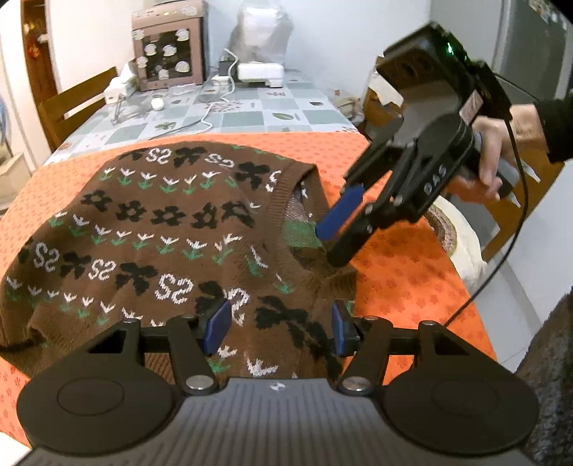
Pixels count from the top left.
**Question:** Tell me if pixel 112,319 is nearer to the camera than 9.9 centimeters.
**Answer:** No.

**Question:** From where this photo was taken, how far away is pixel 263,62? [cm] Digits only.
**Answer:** 73.7

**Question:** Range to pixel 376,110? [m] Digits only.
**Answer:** 1.061

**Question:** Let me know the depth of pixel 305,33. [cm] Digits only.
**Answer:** 92.4

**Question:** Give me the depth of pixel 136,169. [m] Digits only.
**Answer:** 0.338

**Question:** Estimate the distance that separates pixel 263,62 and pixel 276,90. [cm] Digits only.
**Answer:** 12.0

